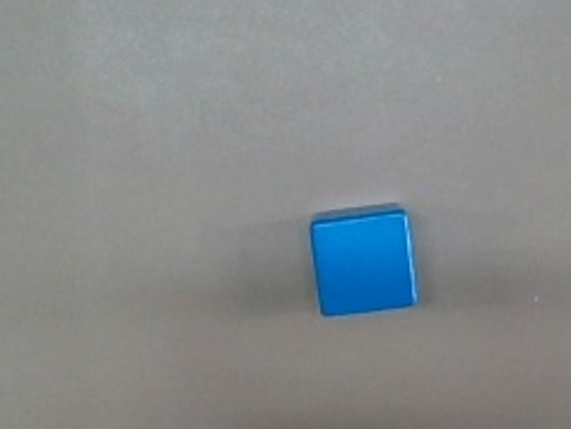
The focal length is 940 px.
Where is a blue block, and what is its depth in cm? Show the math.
Pixel: (362, 247)
Edge pixels: (357, 211), (371, 311)
Size in pixels = sqrt((371 - 357)^2 + (311 - 211)^2) = 101 px
Physical size ≈ 5.2 cm
Distance = focal length * physical size / size in pixels = 940 * 5.2 / 101 = 48.4 cm
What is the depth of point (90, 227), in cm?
51.5
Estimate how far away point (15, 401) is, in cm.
53.8
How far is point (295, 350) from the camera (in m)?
0.534
